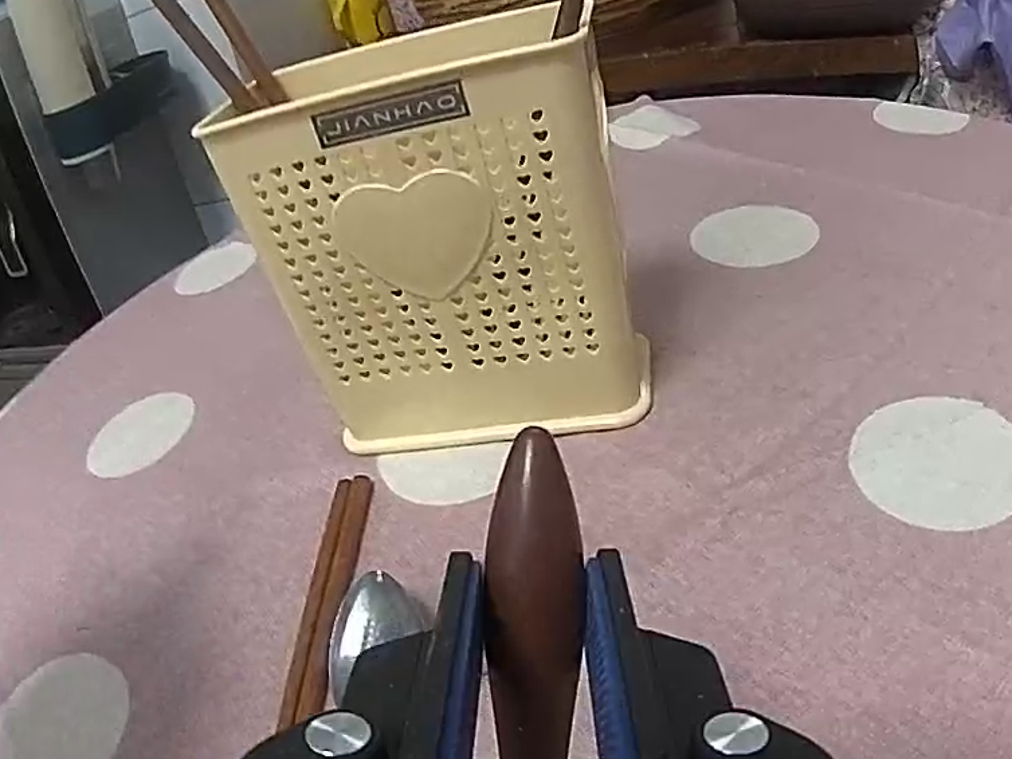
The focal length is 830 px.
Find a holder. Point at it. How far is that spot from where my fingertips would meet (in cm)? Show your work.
Where the fingertips would meet: at (539, 594), depth ≈ 12.9 cm
Holder: at (430, 278), depth ≈ 29.4 cm
Forward = object depth − fingertip depth = 29.4 − 12.9 = 16.5 cm
Right of the fingertips ≈ -3.8 cm
Down from the fingertips ≈ -6.8 cm
Total distance = √(forward² + right² + down²) = √(16.5² + (-3.8)² + (-6.8)²) = 18.2 cm
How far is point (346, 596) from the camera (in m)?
0.282
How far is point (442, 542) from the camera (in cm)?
29.7
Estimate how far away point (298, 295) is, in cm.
30.7
